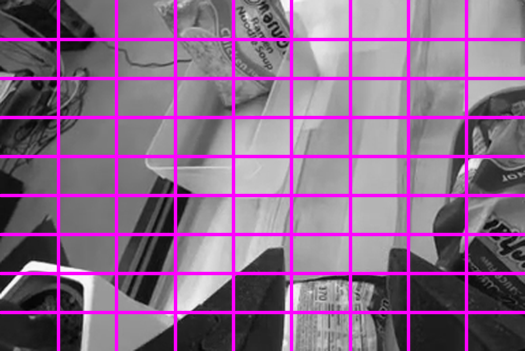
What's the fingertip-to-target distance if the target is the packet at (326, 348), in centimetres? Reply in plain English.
Distance from the claw tips to the packet at (326, 348) is estimated at 19.4 cm.
